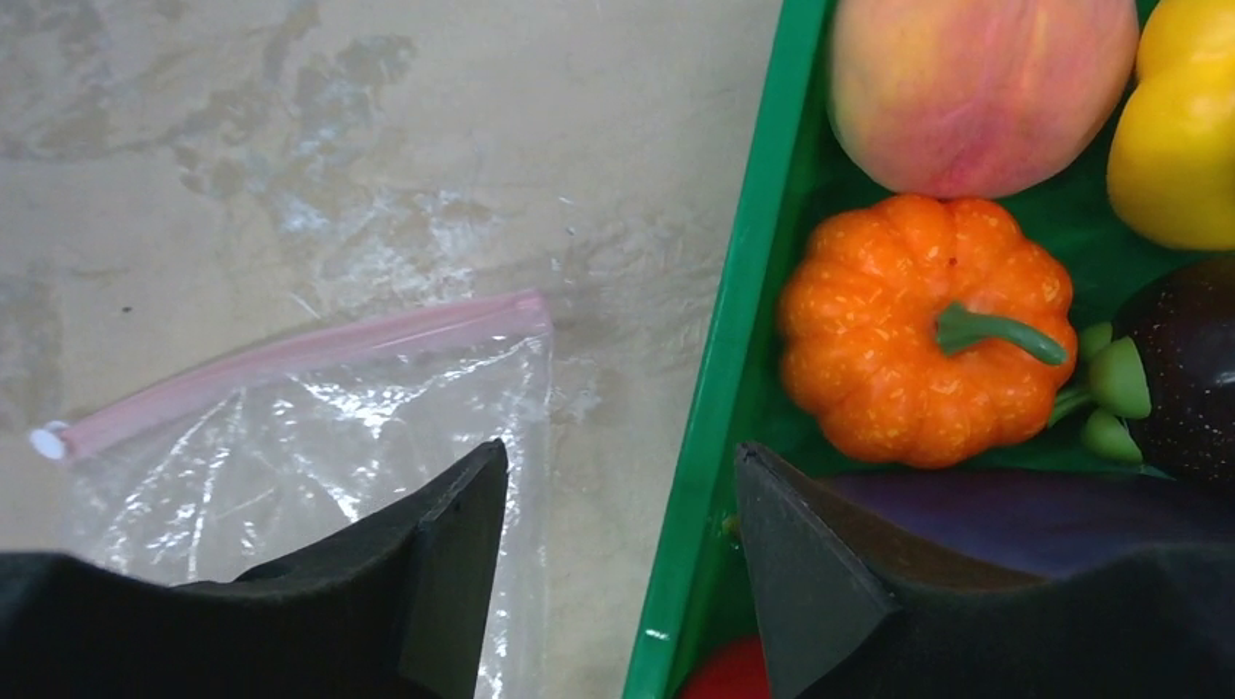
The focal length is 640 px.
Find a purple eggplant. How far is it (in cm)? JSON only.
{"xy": [1159, 353], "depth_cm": 16.2}
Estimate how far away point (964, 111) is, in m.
0.159
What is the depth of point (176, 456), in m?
0.282
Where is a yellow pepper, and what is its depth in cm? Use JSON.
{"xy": [1173, 149], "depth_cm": 14.6}
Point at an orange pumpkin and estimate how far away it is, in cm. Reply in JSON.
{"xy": [928, 363], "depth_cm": 16.8}
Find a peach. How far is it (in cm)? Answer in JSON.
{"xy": [979, 83], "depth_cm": 15.5}
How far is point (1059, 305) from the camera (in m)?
0.165
